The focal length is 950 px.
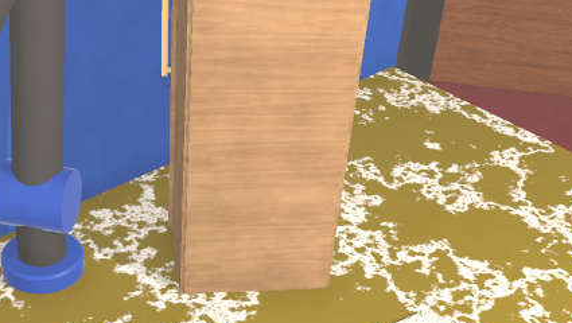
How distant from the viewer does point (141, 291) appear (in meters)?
1.479

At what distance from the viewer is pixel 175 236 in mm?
1550

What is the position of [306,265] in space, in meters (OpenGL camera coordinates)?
(0.032, -0.165, -1.493)

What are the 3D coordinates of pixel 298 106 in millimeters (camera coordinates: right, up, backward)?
(17, 76, -1332)

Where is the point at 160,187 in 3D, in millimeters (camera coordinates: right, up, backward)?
(-229, -48, -1726)

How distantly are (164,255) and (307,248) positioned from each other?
0.824 ft

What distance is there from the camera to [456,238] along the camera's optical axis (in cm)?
167.2

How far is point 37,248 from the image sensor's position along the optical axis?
4.702 ft

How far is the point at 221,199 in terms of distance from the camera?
139.6cm

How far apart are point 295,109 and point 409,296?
39.6 centimetres

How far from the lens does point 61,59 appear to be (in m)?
1.338

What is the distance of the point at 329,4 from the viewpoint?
49.46 inches

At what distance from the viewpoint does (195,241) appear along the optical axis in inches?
56.32

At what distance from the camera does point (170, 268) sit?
1533mm
